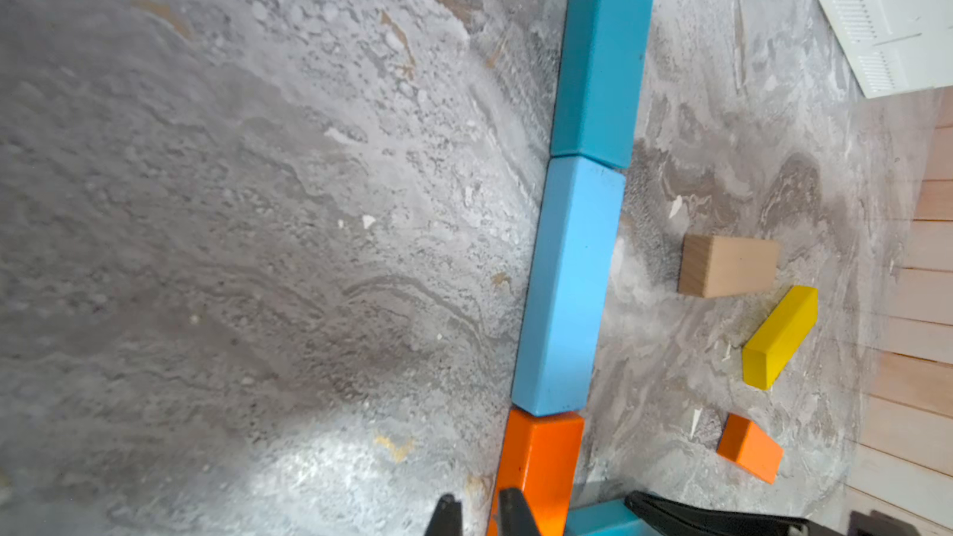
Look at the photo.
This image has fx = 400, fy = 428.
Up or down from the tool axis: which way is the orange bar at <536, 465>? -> down
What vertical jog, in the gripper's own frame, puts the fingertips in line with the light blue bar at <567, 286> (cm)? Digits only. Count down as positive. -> -2.3
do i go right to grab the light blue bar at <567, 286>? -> Yep.
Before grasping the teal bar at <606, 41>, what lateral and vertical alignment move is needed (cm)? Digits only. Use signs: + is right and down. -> [4.2, -9.5]
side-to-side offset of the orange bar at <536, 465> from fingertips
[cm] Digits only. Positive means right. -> 2.0
